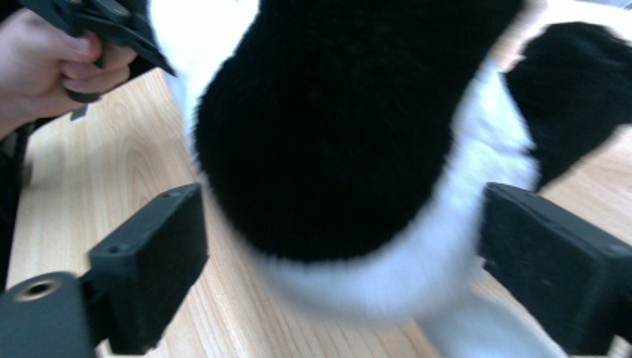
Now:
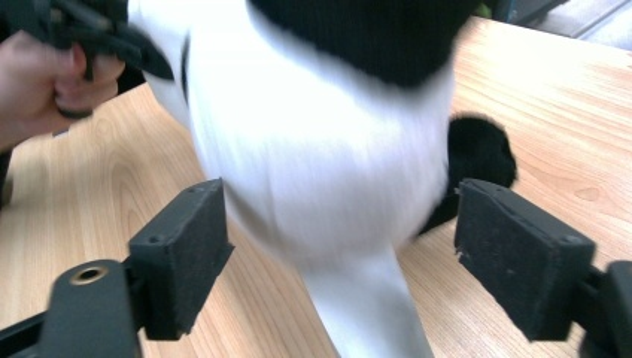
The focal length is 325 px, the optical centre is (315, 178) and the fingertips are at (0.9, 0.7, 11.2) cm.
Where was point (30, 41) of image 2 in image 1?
[41, 21]
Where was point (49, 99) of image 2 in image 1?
[56, 80]
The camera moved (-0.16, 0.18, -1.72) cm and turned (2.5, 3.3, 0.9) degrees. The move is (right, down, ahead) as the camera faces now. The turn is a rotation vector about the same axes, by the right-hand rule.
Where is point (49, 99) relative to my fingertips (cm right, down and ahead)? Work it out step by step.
Match in image 1: (56, 80)
Lens distortion: small
Corrected for the turn = (56, 80) rotated by (-2.5, -3.3, -0.9) degrees = (26, 95)
Shift in x = 26 - 49 = -23 px
Pixels from centre = 26 - 315 = -289 px
Depth = (focal length * move right - pixels from centre * move ahead) / shift = (325 * (-0.16) - (-289) * (-1.72)) / (-23) = (-52 - 497.08) / (-23) = -549.08 / (-23) = 23.9 cm
Right of the camera ~ -19.7 cm
Down from the camera ~ -5.9 cm
From the fingertips = (right, down, depth) - fingertips = (-19.7, -5.9, 23.9) - (0.9, 0.7, 11.2) = (-20.6, -6.6, 12.7) cm
Would closing now pinch that exact spot? no
